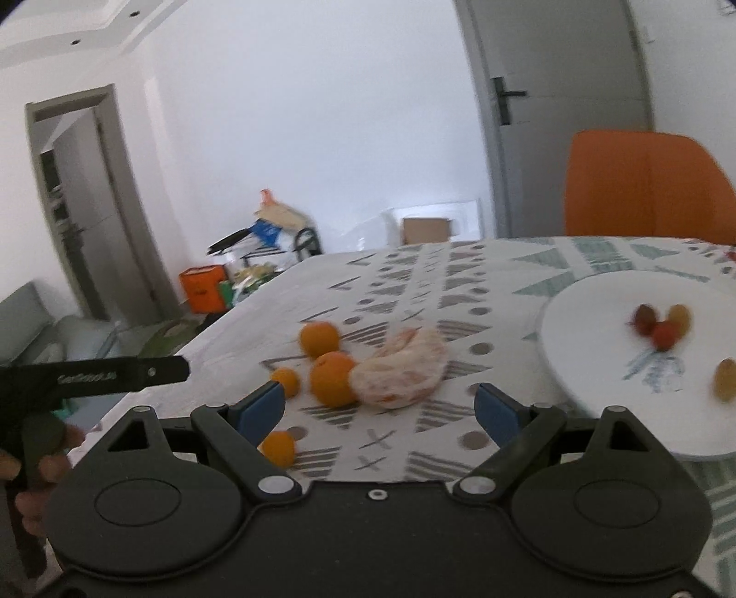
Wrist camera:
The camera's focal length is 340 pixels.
Does the spot at pixel column 557, row 216 or the spot at pixel column 112, row 208 sit farther from the camera? spot at pixel column 112, row 208
Is it the spot at pixel column 297, row 111 or the spot at pixel column 493, row 49 that's closer to the camera? spot at pixel column 493, row 49
What is the depth value of the spot at pixel column 284, row 355? (in feet) Just the number. 1.0
i need the depth for the spot at pixel column 520, row 120
(in feet) Just the number. 4.3
Tell me the distance between the camera and the spot at pixel column 467, row 316. (in feet) Just the number. 1.0
dist the spot at pixel column 520, row 120 to the spot at pixel column 112, row 208? (in feet) Just the number. 9.3
